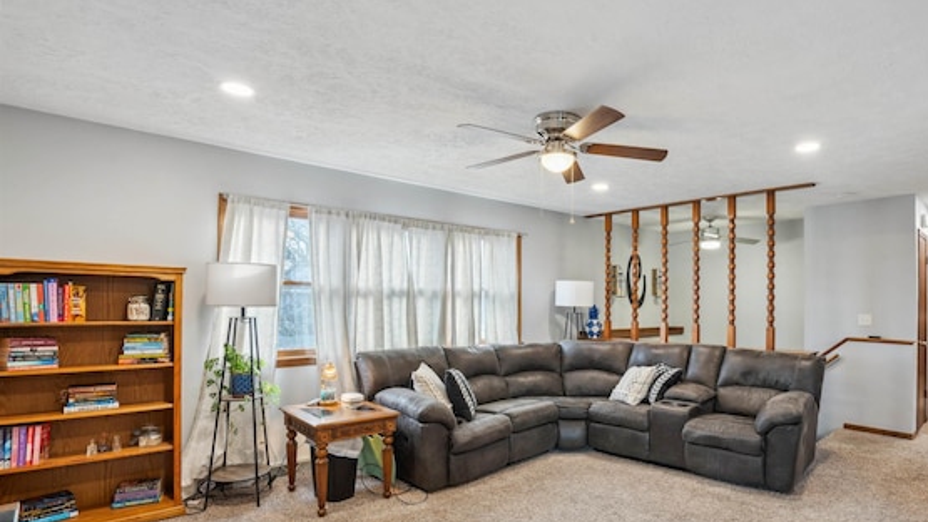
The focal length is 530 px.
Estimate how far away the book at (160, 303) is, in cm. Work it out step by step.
Edges: (163, 281), (161, 320)
Physical size ≈ 26.7 cm
Size in pixels = √((163 − 161)² + (320 − 281)²) = 39 px
Distance from the camera = focal length × physical size ÷ size in pixels = 530 × 26.7 ÷ 39 = 362.8 cm
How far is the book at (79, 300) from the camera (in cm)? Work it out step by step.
Edges: (78, 284), (78, 322)
Physical size ≈ 22.9 cm
Size in pixels = 322 − 284 = 38 px
Distance from the camera = focal length × physical size ÷ size in pixels = 530 × 22.9 ÷ 38 = 319.4 cm
